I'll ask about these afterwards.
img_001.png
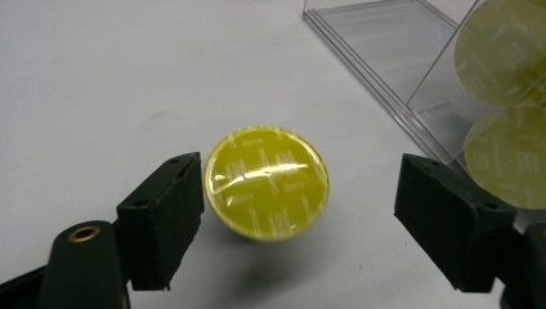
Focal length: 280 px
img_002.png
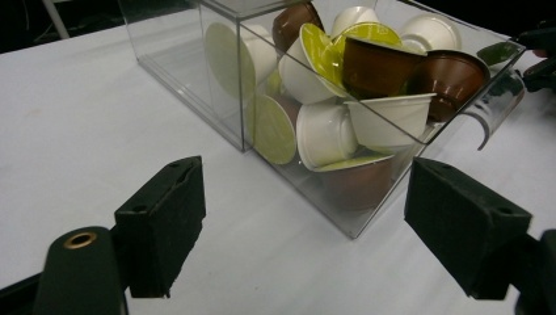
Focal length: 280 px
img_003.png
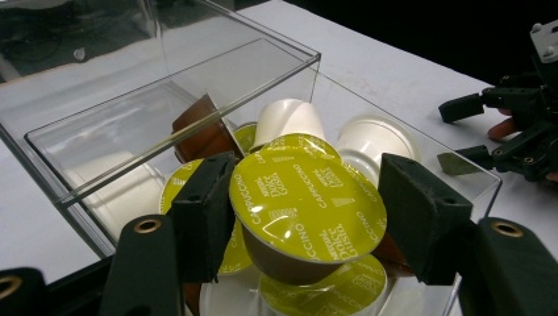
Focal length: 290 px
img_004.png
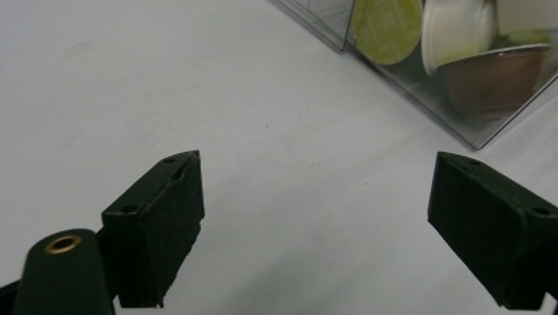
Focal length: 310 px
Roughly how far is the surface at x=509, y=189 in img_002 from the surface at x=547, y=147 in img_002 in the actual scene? Around 4.1 in.
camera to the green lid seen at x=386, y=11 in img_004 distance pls Around 10.3 in.
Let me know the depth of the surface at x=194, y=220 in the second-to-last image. Around 2.7 in.
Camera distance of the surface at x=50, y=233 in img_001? Around 6.8 in.
